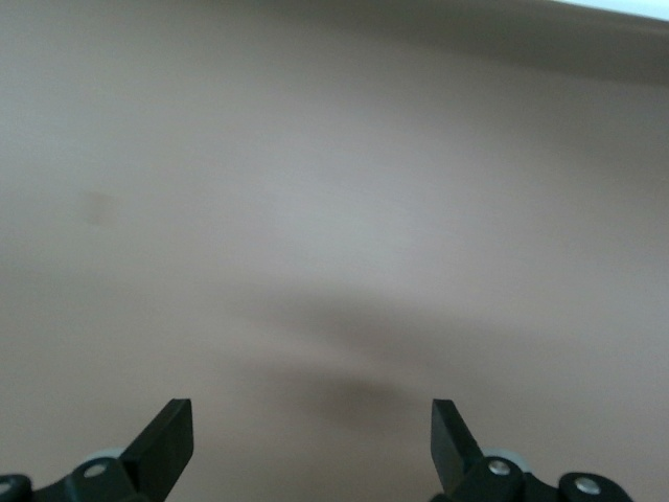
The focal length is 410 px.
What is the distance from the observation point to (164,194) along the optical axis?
36.5cm

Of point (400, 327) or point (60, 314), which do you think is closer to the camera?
point (400, 327)

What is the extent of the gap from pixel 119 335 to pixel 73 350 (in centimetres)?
4.8

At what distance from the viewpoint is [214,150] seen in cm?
36.1

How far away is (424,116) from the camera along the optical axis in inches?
13.65

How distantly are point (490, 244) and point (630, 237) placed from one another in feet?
0.377

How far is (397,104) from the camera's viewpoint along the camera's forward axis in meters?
0.348

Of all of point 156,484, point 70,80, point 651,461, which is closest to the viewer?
point 156,484

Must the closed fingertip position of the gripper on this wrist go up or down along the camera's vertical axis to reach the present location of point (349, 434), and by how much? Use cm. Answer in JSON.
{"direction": "down", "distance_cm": 9.5}

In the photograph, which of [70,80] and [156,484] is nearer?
[156,484]

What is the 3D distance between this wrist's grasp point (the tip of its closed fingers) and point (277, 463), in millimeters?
234

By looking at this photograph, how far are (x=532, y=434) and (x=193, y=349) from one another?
304mm

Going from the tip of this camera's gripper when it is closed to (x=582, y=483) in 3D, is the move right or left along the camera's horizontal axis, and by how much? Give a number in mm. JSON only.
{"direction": "right", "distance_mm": 68}

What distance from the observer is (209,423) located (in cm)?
36.3

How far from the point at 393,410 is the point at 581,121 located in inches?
11.50

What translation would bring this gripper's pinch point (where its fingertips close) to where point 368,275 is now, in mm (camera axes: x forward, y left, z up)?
(187, -37, 45)

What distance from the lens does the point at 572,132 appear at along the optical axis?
337 mm

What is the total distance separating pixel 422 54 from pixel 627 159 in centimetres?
19.2

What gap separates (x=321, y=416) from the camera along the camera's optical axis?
35.6 cm

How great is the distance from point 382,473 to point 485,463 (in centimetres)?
28.0

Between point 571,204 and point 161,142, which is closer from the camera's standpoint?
point 571,204

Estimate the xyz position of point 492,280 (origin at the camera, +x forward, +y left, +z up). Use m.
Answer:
(0.344, -0.132, -0.021)

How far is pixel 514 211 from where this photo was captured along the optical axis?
1.121 feet

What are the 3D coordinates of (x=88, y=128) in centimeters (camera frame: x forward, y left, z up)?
(37.0, 23.0, 11.8)

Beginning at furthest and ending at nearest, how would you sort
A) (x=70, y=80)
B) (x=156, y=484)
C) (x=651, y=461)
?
(x=70, y=80) > (x=651, y=461) > (x=156, y=484)

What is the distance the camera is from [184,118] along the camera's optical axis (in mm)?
363

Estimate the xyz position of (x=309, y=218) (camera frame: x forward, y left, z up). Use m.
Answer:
(0.355, 0.024, 0.033)
